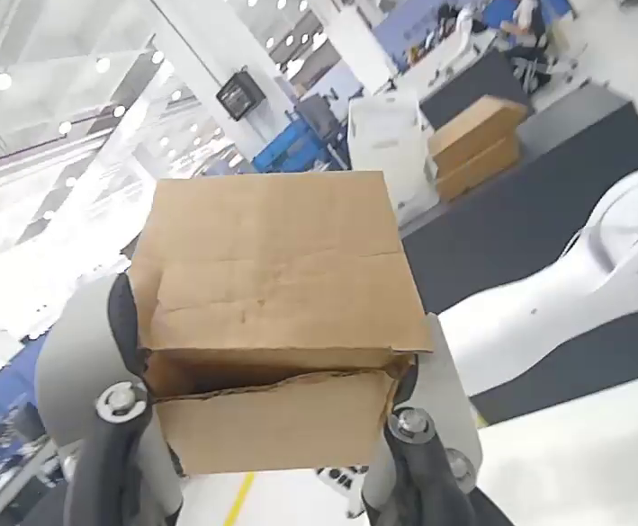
nearest to cam (the point at (353, 419)|the point at (537, 57)) - The point at (353, 419).
closer to camera (the point at (493, 58) vs the point at (215, 80)) - The point at (493, 58).
depth at the point at (48, 476) - 326 centimetres.
estimated 3D distance, the point at (215, 80) to the point at (52, 280) - 467 centimetres.
viewer distance to the point at (52, 280) - 761 centimetres.
the point at (419, 126) depth - 128 centimetres.
dist the point at (48, 476) to the point at (537, 57) - 635 centimetres.
